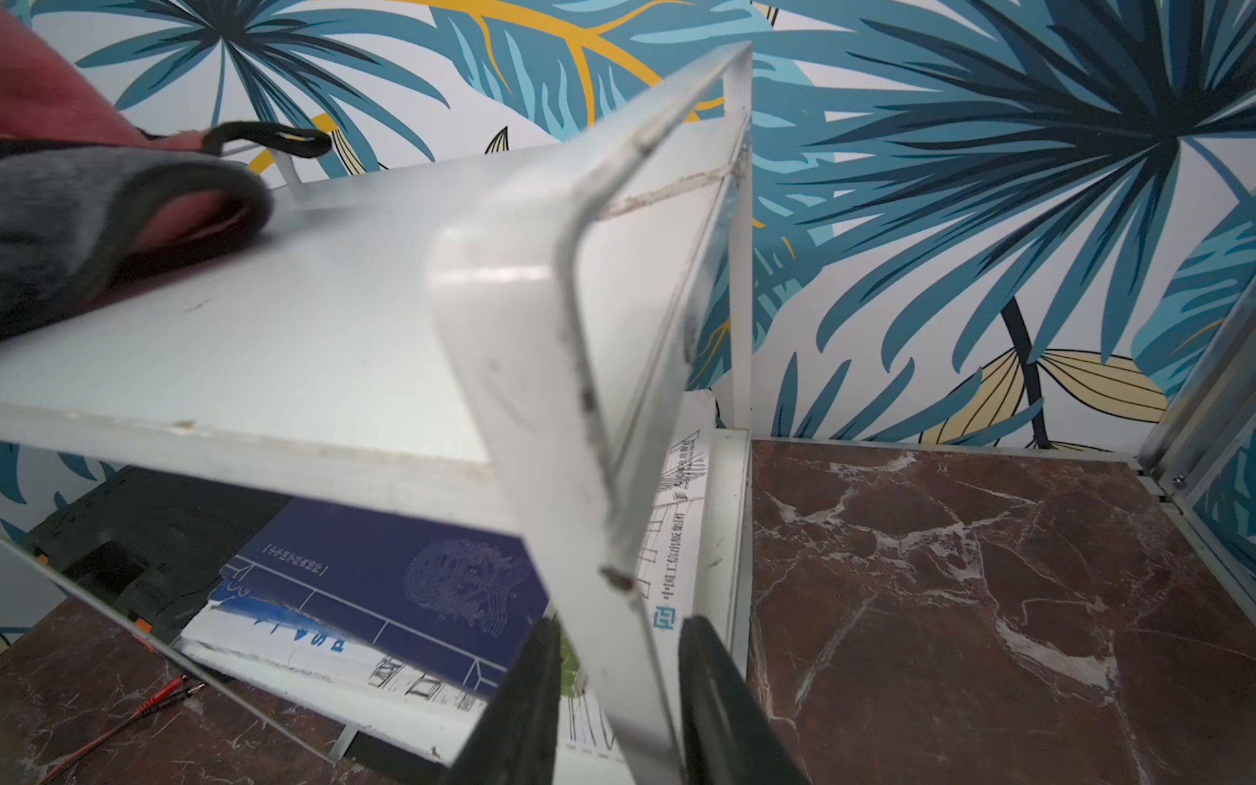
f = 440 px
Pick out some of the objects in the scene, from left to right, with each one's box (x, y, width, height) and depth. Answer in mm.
red and black cable: [38, 675, 166, 110]; 409 mm
white book: [177, 391, 537, 372]; 209 mm
dark blue book: [222, 499, 326, 199]; 197 mm

